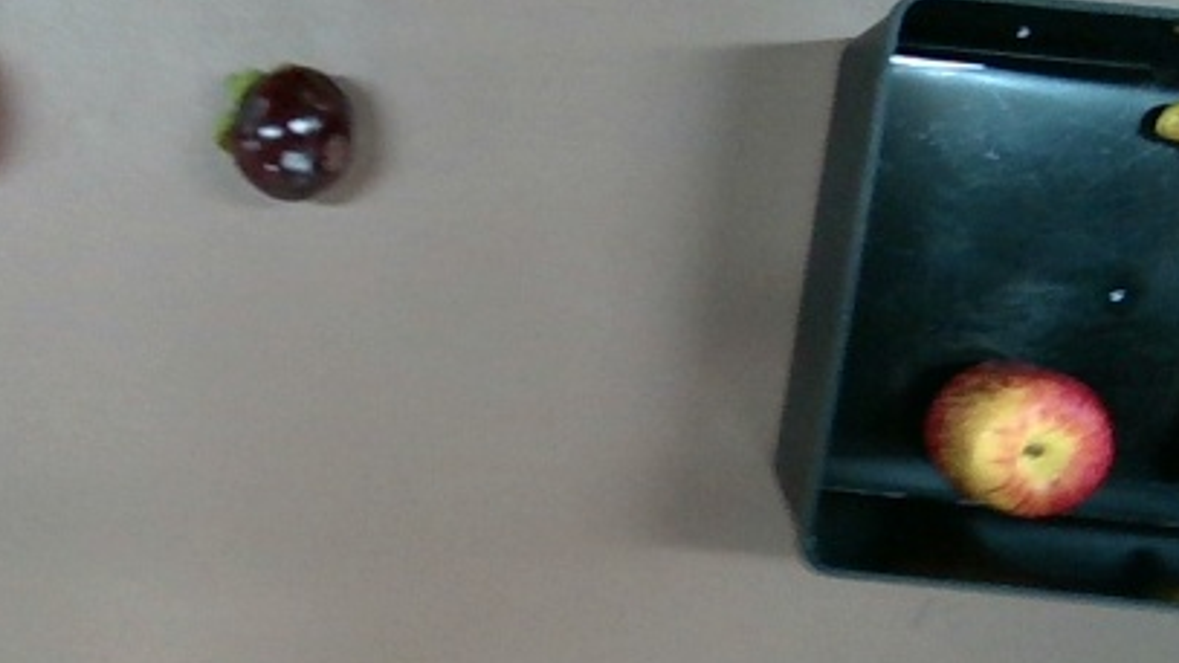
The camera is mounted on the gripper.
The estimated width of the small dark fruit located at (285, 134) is 2.3 inches.
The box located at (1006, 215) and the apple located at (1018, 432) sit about 4.5 inches from each other.
